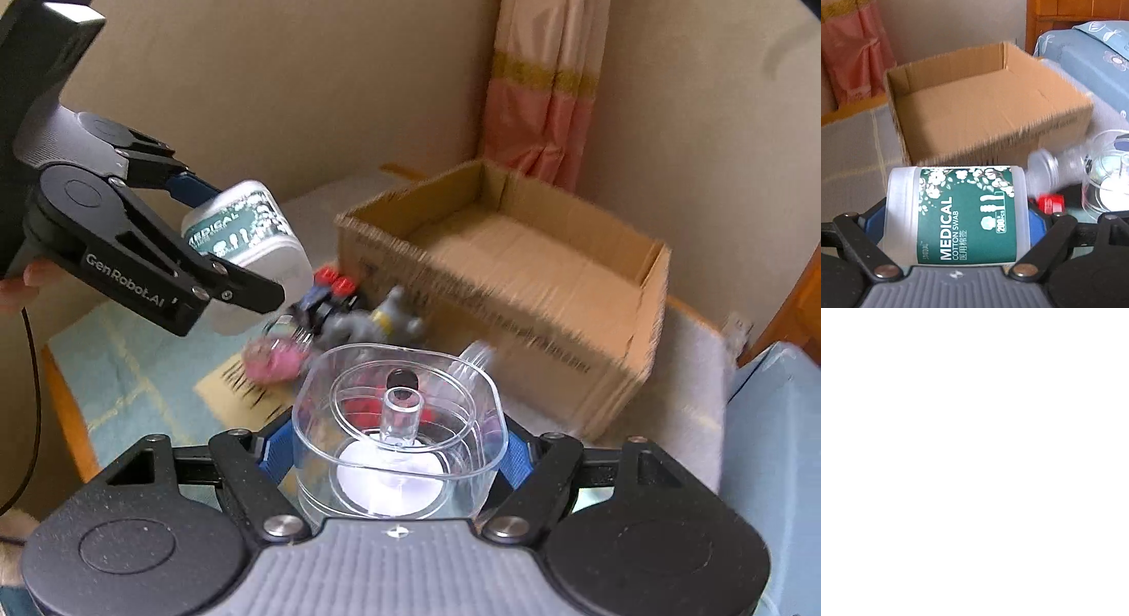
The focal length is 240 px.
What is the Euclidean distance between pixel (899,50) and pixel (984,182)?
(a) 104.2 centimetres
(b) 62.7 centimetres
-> (a)
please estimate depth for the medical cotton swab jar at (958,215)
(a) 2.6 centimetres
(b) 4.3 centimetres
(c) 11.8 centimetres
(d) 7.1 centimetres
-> (c)
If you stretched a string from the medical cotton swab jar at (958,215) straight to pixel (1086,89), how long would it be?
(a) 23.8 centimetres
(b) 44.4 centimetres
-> (b)
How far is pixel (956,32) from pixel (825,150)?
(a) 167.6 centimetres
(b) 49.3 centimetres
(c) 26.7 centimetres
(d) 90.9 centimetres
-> (d)
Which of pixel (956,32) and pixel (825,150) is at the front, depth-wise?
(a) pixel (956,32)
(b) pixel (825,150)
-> (b)
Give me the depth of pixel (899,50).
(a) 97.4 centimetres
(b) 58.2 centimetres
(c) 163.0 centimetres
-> (a)
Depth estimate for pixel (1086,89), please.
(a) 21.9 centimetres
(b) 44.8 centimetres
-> (b)
